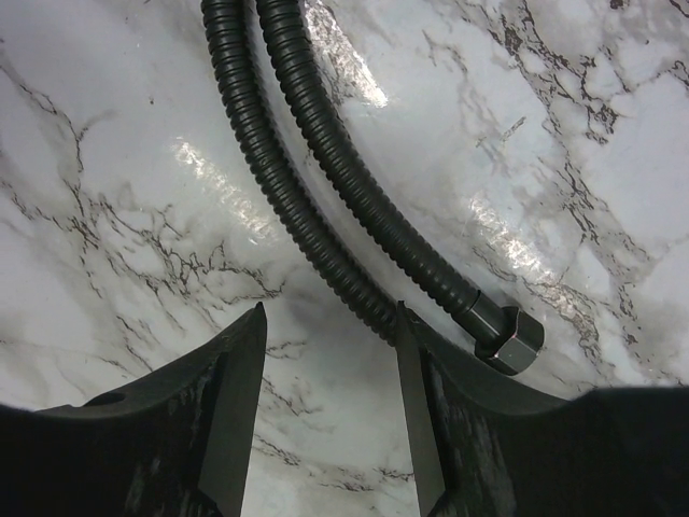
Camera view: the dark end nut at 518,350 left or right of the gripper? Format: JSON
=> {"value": "right"}
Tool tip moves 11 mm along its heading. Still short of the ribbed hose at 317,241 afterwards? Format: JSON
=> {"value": true}
